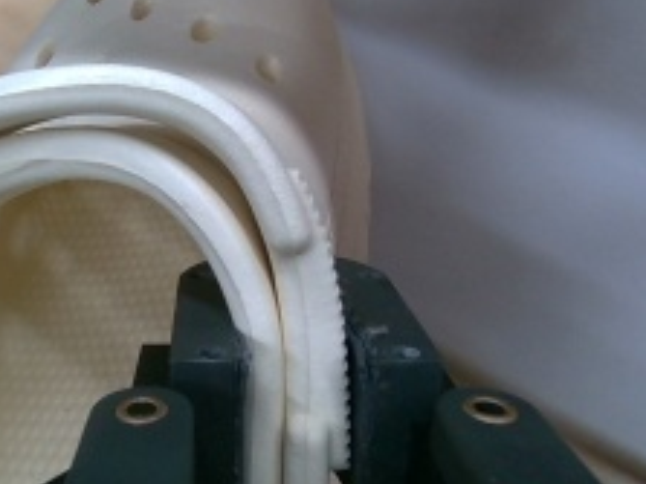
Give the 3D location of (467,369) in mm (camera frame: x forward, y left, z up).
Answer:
(195, -42, -38)

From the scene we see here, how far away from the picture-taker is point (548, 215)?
21.9 cm

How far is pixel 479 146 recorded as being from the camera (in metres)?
0.235

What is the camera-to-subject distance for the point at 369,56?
0.260 metres

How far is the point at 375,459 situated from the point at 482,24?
225 millimetres

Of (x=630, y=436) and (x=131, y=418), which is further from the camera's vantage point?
(x=630, y=436)

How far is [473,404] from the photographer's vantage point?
0.247 ft

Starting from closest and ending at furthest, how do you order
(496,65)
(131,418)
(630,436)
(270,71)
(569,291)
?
(131,418) → (270,71) → (630,436) → (569,291) → (496,65)

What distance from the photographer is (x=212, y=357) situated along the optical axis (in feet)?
0.247

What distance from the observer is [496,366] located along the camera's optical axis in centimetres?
19.4

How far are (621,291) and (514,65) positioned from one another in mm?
96

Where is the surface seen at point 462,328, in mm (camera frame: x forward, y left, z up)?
(201, -42, -27)

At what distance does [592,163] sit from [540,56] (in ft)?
0.168

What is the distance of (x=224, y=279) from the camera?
8.2cm

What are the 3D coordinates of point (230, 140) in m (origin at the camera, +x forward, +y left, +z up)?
(0.080, 0.012, 0.013)

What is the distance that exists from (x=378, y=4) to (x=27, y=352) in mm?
200

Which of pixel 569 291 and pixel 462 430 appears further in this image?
pixel 569 291

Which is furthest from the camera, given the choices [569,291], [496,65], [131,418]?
[496,65]

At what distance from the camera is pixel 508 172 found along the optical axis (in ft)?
0.749

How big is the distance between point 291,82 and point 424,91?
13.8cm

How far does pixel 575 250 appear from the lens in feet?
0.696

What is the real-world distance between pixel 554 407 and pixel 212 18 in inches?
5.54
